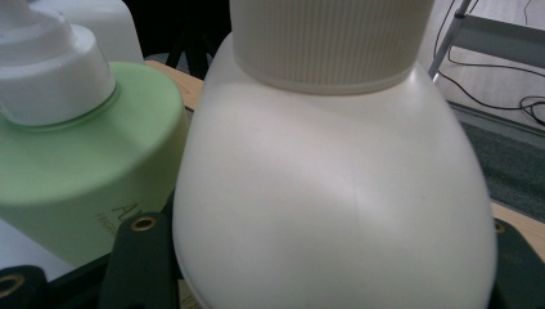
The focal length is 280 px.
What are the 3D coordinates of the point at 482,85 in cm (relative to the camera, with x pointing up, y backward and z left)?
(36.5, -147.9, -112.4)

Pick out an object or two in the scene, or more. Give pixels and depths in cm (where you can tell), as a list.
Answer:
- cream bottle (334, 193)
- green bottle (82, 168): 9.0 cm

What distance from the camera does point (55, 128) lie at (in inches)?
3.72

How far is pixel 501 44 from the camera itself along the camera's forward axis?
1197mm

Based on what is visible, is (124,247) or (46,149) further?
(46,149)

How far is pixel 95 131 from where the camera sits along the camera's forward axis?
98mm

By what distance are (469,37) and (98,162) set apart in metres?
1.555

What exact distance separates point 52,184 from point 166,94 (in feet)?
0.167

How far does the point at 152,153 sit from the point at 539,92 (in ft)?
6.523

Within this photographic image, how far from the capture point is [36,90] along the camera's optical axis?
8.3 centimetres

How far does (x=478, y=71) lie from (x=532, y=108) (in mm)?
343

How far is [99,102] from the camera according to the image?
99 millimetres

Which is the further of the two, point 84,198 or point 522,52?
point 522,52

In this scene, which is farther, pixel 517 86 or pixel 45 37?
pixel 517 86

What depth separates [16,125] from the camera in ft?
0.314

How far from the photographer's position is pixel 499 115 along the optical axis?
132.3cm

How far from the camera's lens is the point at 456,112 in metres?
1.331

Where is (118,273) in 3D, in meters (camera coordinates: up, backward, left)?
(-0.027, -0.062, 0.034)
